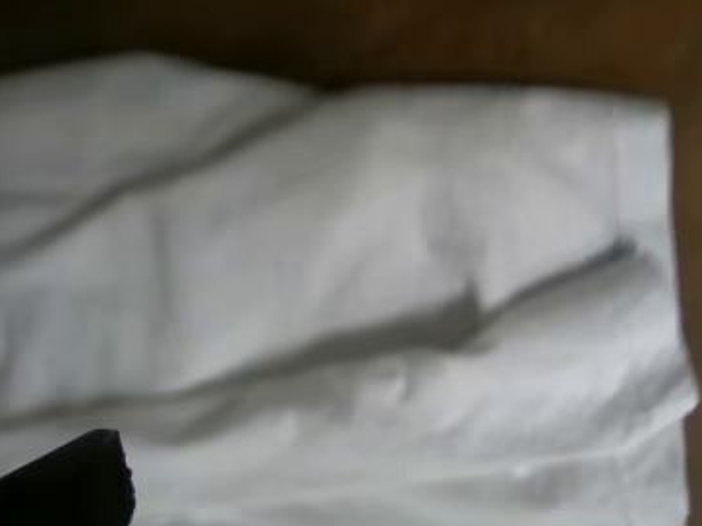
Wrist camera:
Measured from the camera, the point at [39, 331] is 0.33 m away.
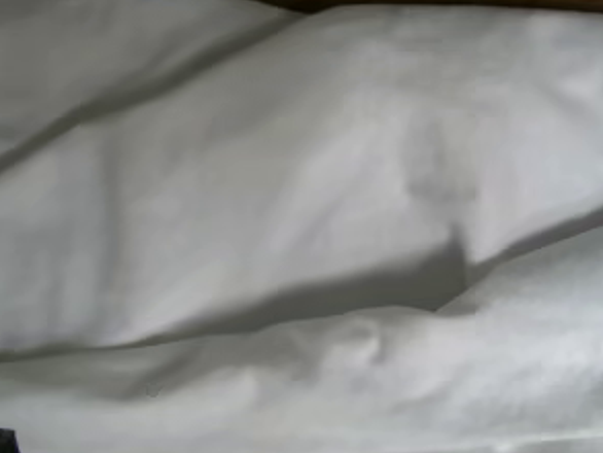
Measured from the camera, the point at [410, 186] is 0.24 m away.
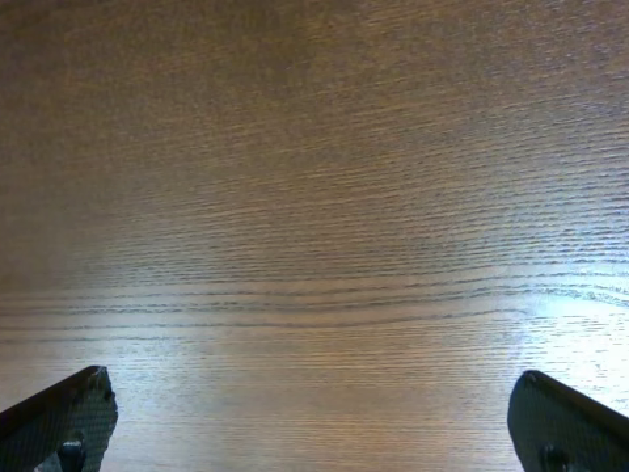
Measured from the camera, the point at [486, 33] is 0.16 m away.
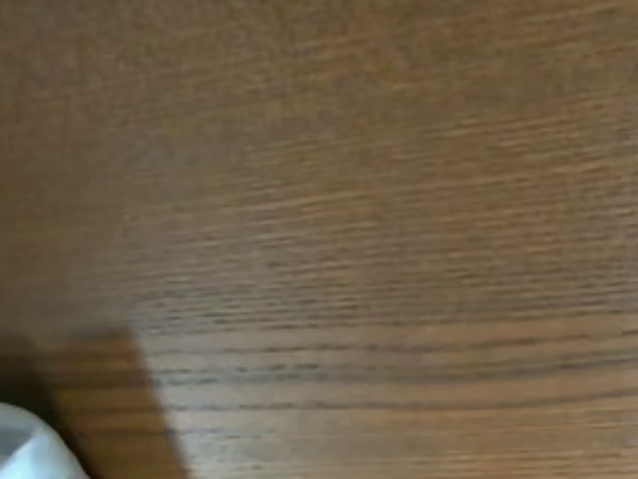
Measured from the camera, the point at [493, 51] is 0.18 m away.
